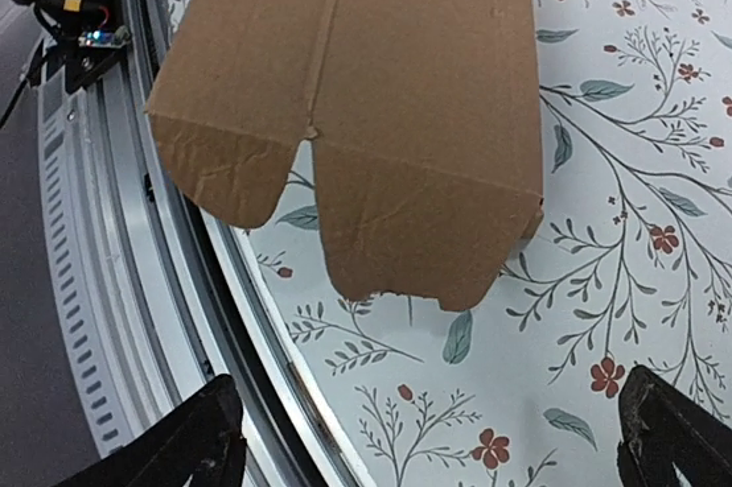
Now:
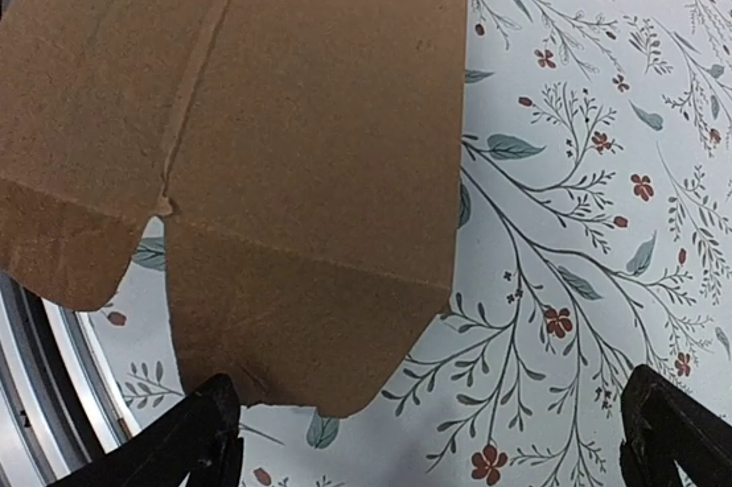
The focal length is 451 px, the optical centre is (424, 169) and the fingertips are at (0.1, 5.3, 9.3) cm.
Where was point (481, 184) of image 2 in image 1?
[579, 124]
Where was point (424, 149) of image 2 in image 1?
[507, 88]
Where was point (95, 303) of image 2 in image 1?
[260, 218]
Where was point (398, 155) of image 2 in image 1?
[485, 93]
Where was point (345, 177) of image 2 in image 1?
[443, 110]
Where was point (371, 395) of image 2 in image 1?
[483, 290]
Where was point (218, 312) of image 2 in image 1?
[354, 212]
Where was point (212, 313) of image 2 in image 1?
[350, 213]
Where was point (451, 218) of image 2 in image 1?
[535, 139]
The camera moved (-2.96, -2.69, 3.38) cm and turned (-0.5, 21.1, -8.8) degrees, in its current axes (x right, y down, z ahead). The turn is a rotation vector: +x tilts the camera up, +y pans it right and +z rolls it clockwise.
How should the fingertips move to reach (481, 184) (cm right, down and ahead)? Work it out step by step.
Same point in image 1: (579, 124)
Lens distortion: too large to triangulate
Depth by eye ~ 21.2 cm
Right of the camera = (x - centre x) * depth / focal length = (481 - 424) * 21.2 / 451 = 2.7 cm
Down from the camera = (y - centre y) * depth / focal length = (184 - 169) * 21.2 / 451 = 0.7 cm
From the fingertips = (right, down, depth) - fingertips = (2.7, 0.7, 21.2) - (0.1, 5.3, 9.3) = (2.6, -4.6, 11.9) cm
Is that point where the fingertips would close? no
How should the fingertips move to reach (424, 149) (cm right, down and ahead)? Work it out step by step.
Same point in image 1: (507, 88)
Lens distortion: small
Corrected for the turn = (507, 88) rotated by (0.5, -21.1, 8.8) degrees = (351, 85)
Parallax in x = 351 - 424 = -73 px
Pixels from centre = 351 - 424 = -73 px
Depth = (focal length * move right - pixels from centre * move ahead) / parallax = (451 * (-2.96) - (-73) * 3.38) / (-73) = (-1334.96 - (-246.74)) / (-73) = -1088.22 / (-73) = 14.9 cm
Right of the camera = (x - centre x) * depth / focal length = (424 - 424) * 14.9 / 451 = 0.0 cm
Down from the camera = (y - centre y) * depth / focal length = (149 - 169) * 14.9 / 451 = -0.7 cm
From the fingertips = (right, down, depth) - fingertips = (0.0, -0.7, 14.9) - (0.1, 5.3, 9.3) = (-0.1, -6.0, 5.6) cm
Is that point where the fingertips would close? no
